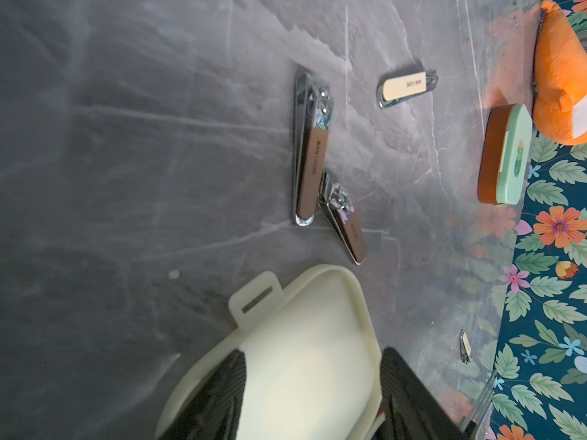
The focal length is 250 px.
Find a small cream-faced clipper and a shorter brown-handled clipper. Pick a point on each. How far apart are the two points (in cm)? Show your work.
Small cream-faced clipper: pixel (406, 87), depth: about 15.1 cm
Shorter brown-handled clipper: pixel (344, 222), depth: about 12.3 cm
Gap in the image plane: about 8.8 cm
Depth gap = 15.1 - 12.3 = 2.8 cm
Straight-line distance = sqrt(gap in the image plane^2 + depth gap^2) = sqrt(8.8^2 + 2.8^2) = 9.2 cm
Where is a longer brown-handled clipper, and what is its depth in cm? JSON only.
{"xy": [310, 151], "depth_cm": 10.3}
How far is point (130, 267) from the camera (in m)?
0.072
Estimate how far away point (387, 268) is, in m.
0.175
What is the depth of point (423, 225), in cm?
20.5
